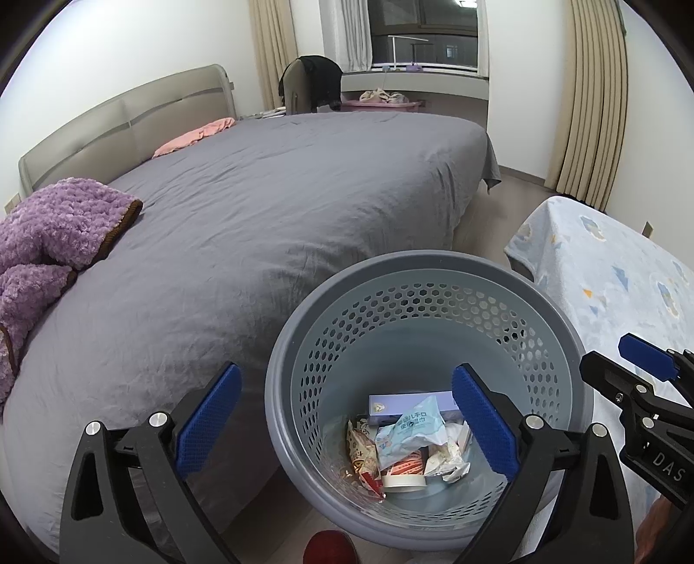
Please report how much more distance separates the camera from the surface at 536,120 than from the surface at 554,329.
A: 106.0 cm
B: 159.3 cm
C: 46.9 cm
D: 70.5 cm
A
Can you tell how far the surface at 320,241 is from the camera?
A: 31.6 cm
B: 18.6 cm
A
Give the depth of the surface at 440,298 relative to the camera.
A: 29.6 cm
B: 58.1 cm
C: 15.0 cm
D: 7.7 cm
A
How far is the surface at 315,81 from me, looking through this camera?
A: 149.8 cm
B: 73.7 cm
A
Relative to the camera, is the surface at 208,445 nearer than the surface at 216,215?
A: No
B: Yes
B
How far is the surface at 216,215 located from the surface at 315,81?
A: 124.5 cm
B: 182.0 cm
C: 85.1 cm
B
